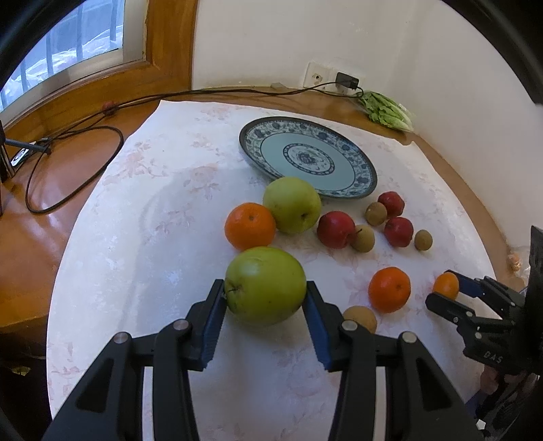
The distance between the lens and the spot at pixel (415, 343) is 5.6 centimeters.
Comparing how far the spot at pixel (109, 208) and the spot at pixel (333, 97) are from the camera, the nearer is the spot at pixel (109, 208).
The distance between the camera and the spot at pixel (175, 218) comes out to 16.0 centimeters.
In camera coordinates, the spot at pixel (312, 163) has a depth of 23.8 centimeters.
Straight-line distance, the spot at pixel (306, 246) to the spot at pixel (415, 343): 11.8 centimeters.
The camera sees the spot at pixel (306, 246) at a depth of 16.7 centimeters.
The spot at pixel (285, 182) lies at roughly 15.4 centimeters from the camera.
